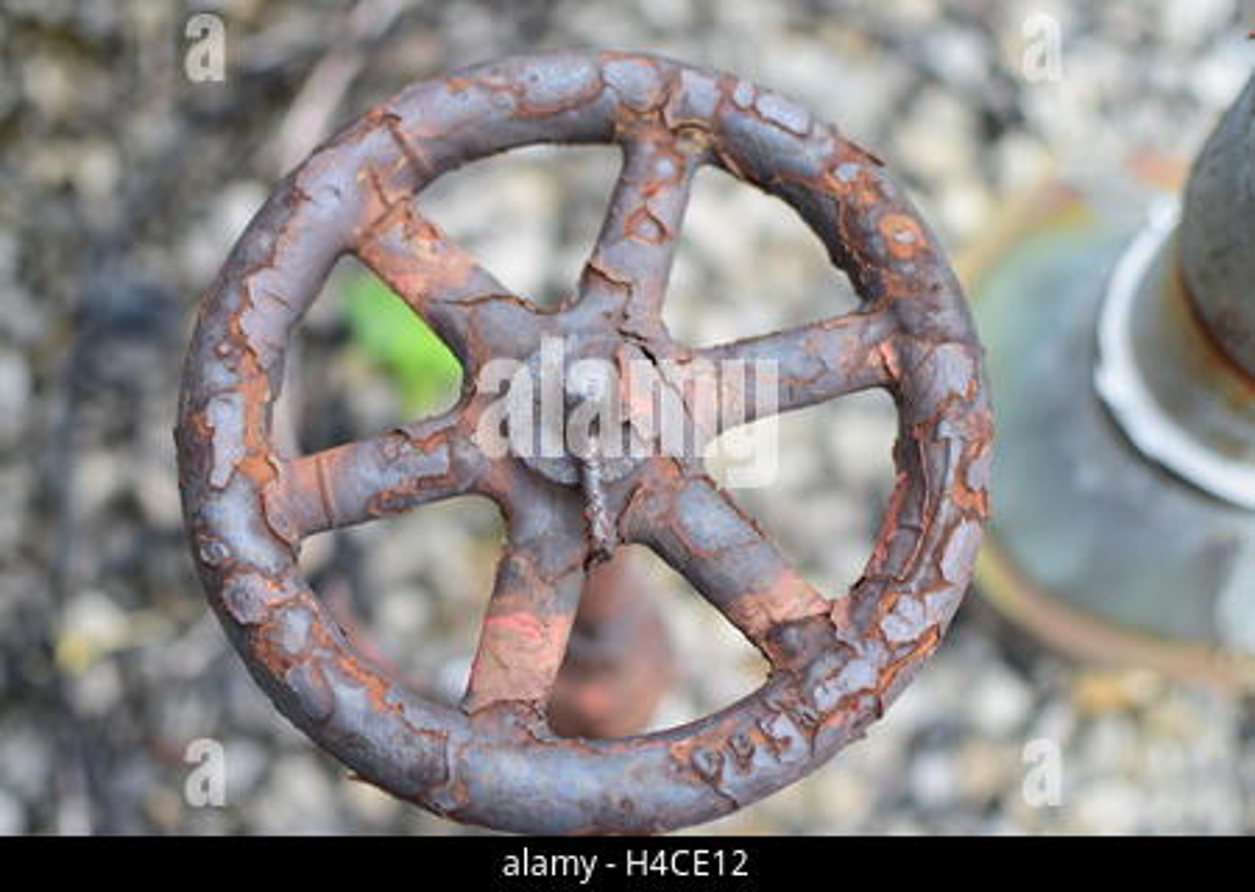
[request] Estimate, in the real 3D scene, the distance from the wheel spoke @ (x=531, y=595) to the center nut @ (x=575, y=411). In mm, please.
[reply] 49 mm
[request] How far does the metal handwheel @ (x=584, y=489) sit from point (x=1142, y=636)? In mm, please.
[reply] 347 mm
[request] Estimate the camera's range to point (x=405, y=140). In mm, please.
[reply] 598 mm
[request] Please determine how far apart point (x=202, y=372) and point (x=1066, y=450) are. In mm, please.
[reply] 359 mm
